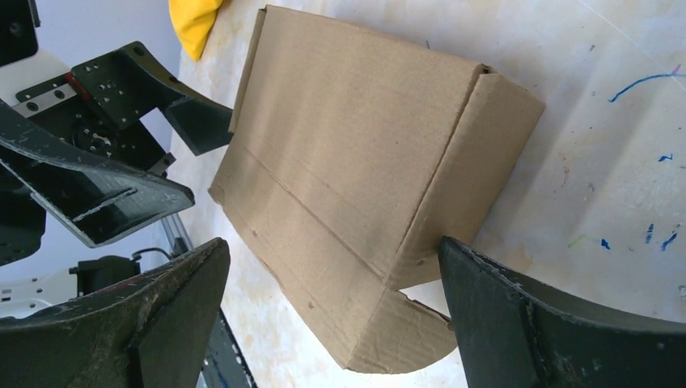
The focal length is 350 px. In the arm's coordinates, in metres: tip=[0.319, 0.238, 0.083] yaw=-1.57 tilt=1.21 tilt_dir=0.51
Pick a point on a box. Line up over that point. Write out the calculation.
Box: pixel (382, 127)
Going straight down, the gripper lands at: (356, 243)
Offset right in the picture ≈ 0.016 m
Offset up in the picture ≈ 0.050 m
Picture right, in the arm's axes = (cos(yaw), sin(yaw)) = (cos(-1.57), sin(-1.57)) = (0.001, -1.000)
Picture up, in the arm's axes = (-sin(yaw), cos(yaw)) = (1.000, 0.001)
Move = offset right × picture right + offset up × picture up = 0.016 × (0.001, -1.000) + 0.050 × (1.000, 0.001) = (0.050, -0.016) m
Target = tip + move = (0.319, 0.238) + (0.050, -0.016) = (0.369, 0.222) m
Distance to move = √(0.050² + (-0.016)²) = 0.052 m
Lined up before moving (within 0.02 m)? 0.052 ≥ 0.02, so no
